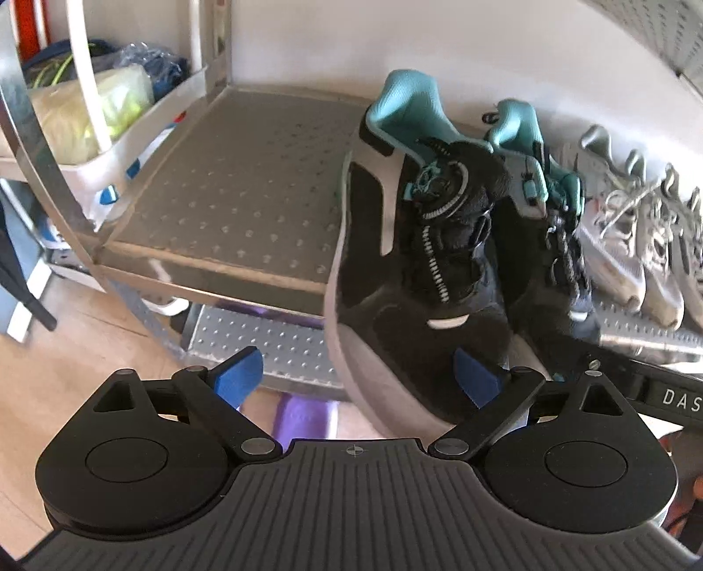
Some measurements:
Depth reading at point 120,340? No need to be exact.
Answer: around 466 millimetres
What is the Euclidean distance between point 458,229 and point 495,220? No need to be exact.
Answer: around 55 millimetres
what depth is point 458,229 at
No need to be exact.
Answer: around 170 millimetres
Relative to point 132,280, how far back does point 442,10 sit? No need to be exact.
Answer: around 60 millimetres
